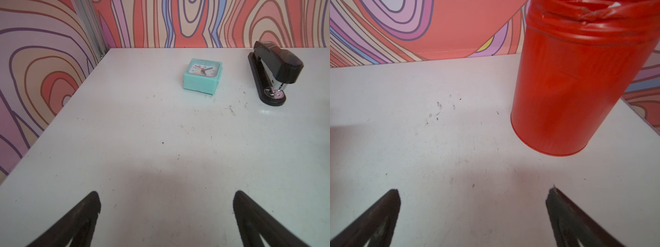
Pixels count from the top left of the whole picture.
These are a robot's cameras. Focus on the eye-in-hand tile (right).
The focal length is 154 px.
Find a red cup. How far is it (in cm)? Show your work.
Position in the image: (571, 86)
Endpoints: (528, 7), (632, 81)
Size in pixels = √((632 - 528)² + (81 - 7)²) = 128 px
Physical size ≈ 10.1 cm
Depth = focal length × physical size / size in pixels = 154 × 10.1 / 128 = 12.2 cm
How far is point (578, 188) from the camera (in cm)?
16.5
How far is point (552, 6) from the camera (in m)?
0.10
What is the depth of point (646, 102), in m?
0.28
